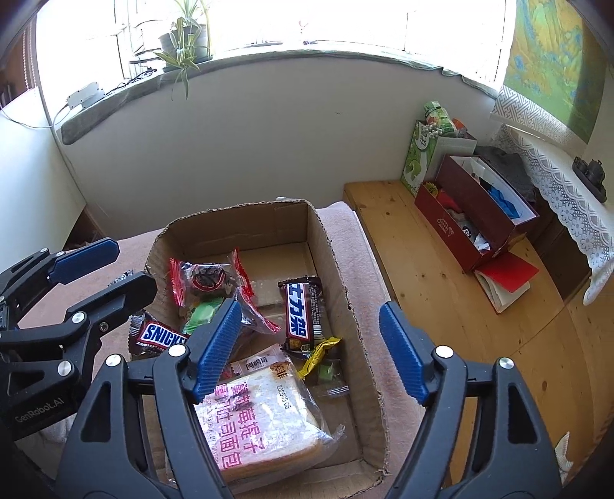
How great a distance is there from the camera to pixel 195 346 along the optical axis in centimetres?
7.4

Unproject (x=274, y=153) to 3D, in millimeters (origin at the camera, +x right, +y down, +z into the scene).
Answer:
(-98, -255, 648)

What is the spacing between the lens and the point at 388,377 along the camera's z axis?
7.09 inches

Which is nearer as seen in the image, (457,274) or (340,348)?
(340,348)

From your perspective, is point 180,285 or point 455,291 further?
point 455,291

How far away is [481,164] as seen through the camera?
59.6 centimetres

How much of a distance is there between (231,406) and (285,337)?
0.291 feet

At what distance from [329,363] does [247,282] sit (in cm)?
10.8

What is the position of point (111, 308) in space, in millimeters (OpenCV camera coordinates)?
(-90, 30, 77)

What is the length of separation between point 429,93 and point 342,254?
63.9 cm

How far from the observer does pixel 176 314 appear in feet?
0.692

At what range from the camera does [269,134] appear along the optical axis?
600 mm

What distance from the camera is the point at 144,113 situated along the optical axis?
0.444m

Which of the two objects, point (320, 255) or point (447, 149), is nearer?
point (320, 255)

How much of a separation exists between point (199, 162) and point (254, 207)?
491mm

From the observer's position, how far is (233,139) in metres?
0.583

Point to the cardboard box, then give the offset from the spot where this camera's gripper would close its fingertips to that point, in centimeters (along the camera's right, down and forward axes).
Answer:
[323,251], offset (1.2, -2.7, 8.8)

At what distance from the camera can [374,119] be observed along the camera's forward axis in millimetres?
616
